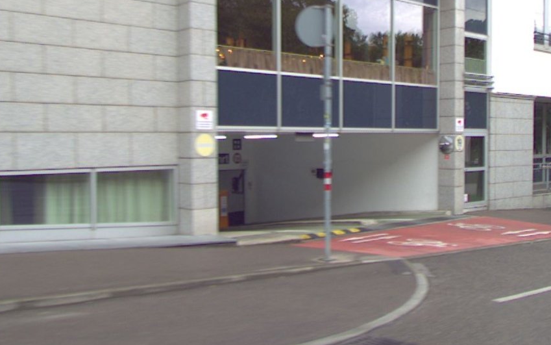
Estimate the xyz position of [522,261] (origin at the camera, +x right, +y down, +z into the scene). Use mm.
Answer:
(3976, 1375, 10312)

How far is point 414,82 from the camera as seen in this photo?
17075mm

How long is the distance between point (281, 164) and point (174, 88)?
37.2 feet

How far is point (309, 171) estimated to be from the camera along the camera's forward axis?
2234 cm

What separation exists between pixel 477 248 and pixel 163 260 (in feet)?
18.7

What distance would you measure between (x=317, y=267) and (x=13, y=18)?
20.4 feet

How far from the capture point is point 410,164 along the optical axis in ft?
62.2

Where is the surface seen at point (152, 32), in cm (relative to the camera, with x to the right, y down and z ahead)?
(-229, -251, 1204)

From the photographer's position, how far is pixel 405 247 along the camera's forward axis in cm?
1127

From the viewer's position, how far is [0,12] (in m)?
10.3

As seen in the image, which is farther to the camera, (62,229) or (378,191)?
(378,191)

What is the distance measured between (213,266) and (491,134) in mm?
12610

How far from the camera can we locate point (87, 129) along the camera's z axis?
37.3 feet

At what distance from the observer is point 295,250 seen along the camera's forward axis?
10.7m

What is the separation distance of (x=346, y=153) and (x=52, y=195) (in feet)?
37.5

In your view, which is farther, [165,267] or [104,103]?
[104,103]

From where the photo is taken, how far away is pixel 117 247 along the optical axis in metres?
9.94

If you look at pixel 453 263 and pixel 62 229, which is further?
pixel 62 229

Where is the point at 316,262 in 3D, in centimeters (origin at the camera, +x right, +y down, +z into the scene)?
(58, 122, 914)

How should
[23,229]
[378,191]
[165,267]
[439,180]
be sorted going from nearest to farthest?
[165,267] → [23,229] → [439,180] → [378,191]

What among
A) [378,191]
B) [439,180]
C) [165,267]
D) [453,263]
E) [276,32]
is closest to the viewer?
[165,267]

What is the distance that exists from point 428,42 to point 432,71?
2.78 ft

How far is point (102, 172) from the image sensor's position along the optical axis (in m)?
11.9
